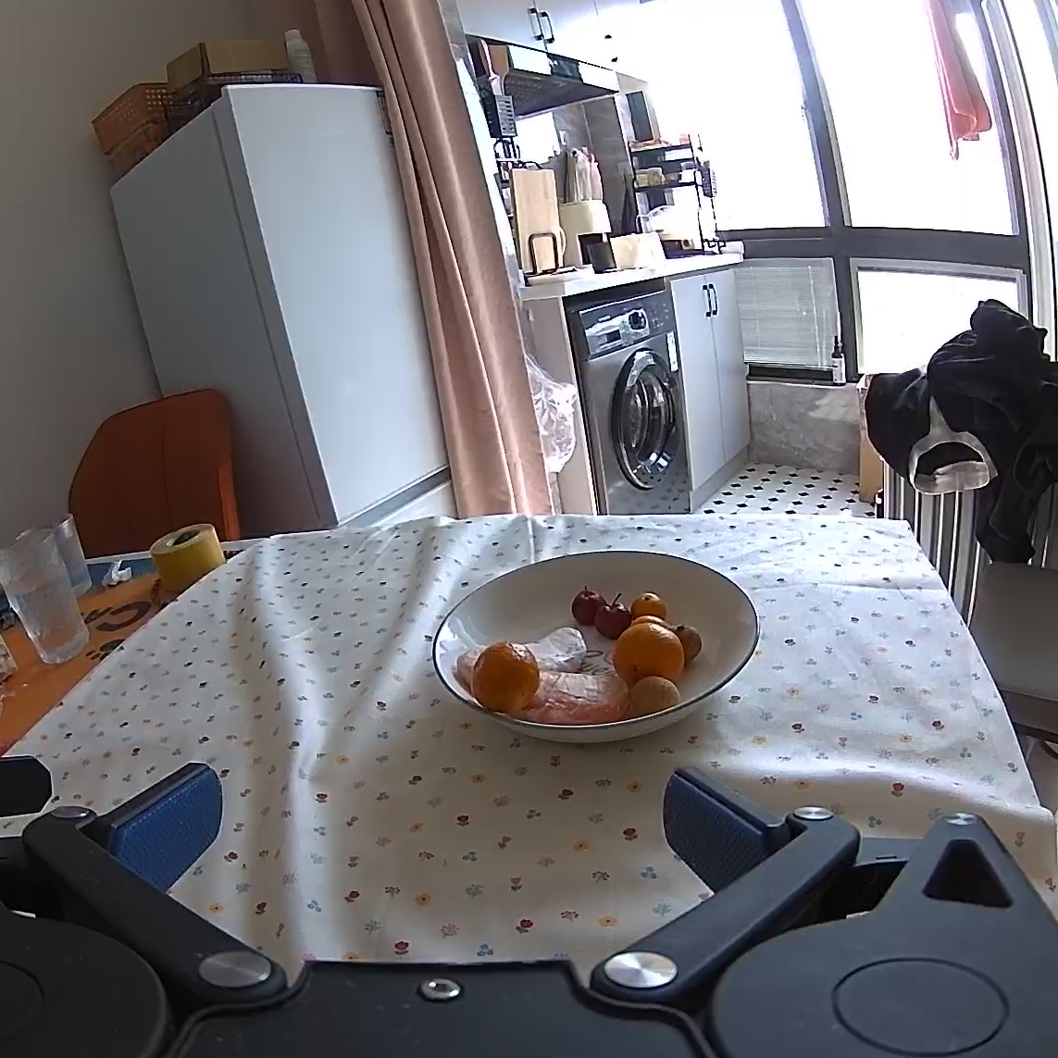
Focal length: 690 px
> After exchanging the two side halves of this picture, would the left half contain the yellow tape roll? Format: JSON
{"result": "no"}
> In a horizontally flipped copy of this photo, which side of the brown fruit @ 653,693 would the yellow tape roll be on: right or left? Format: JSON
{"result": "right"}
